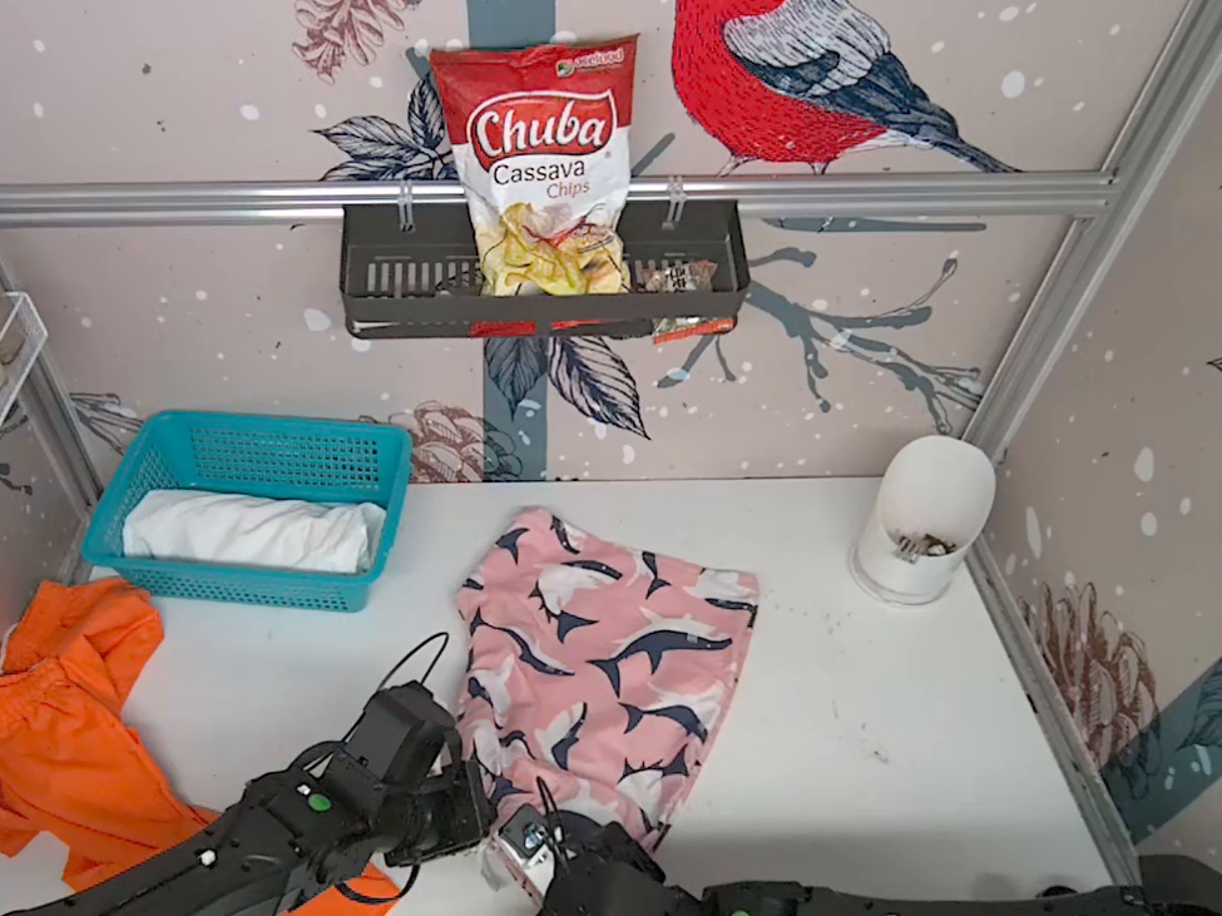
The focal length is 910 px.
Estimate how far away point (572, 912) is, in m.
0.595
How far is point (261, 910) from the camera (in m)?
0.566
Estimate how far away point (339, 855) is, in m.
0.601
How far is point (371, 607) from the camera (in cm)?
110.9
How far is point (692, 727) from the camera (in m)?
0.978
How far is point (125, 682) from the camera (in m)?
1.043
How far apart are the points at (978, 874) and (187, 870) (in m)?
0.774
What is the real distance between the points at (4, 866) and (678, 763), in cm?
69.3
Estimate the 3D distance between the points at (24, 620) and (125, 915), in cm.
72.2
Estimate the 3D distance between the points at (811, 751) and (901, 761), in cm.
9.5
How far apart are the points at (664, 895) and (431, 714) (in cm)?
20.5
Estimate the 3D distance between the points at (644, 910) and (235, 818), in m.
0.269
